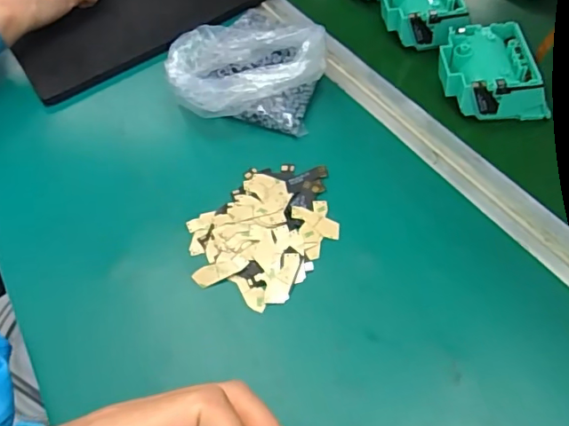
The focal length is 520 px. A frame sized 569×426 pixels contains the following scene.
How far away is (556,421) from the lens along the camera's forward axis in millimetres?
274

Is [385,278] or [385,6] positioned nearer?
[385,278]

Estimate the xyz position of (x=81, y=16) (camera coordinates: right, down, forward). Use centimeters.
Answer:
(-21.3, -20.7, 54.3)

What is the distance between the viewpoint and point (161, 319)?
0.34m

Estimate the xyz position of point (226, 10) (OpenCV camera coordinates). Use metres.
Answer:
(-0.059, -0.206, 0.525)

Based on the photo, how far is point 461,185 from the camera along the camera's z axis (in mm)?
371

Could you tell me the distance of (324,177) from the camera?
1.260ft

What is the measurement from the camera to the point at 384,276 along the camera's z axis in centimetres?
33.0

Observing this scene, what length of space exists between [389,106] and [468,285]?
172 mm

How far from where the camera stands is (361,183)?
0.38m

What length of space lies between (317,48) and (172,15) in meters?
0.21

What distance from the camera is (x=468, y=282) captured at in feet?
1.06

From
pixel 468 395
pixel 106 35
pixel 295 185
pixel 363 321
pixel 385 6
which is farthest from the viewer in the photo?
pixel 106 35

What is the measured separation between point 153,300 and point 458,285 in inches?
7.79

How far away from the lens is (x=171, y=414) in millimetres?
205

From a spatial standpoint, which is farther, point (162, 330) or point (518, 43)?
point (518, 43)

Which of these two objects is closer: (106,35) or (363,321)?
(363,321)

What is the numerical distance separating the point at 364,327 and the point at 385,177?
0.391ft

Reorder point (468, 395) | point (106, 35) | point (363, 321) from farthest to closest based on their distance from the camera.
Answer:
point (106, 35), point (363, 321), point (468, 395)

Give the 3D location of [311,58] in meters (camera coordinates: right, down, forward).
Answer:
(0.021, -0.118, 0.392)

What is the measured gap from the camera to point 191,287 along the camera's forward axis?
34.5cm

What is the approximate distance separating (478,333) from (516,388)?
35 mm

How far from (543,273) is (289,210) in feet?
0.55
